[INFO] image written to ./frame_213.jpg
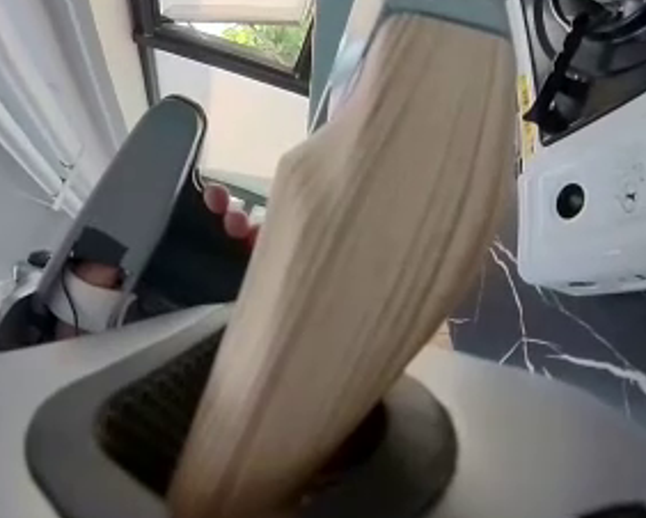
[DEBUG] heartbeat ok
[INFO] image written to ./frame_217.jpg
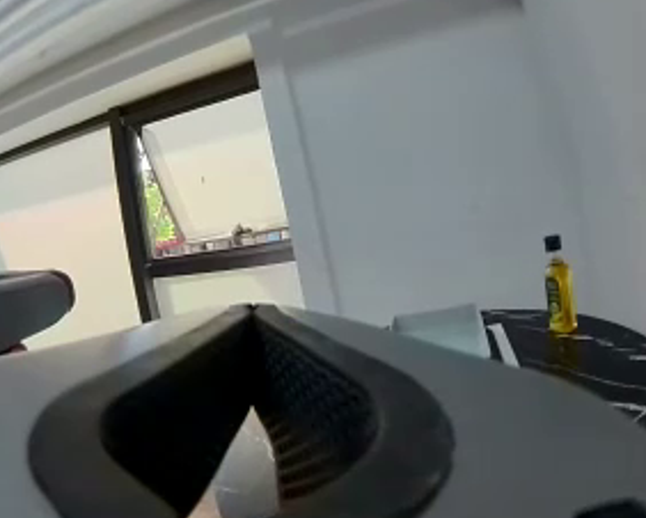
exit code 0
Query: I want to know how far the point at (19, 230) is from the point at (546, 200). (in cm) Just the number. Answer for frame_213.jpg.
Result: 473.0
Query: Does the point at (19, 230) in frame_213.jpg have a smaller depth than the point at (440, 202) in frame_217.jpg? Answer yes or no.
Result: no
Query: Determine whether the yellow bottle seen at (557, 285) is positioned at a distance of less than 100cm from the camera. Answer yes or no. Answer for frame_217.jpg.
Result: yes
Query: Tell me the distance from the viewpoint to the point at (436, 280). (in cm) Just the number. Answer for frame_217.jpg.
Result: 129.2
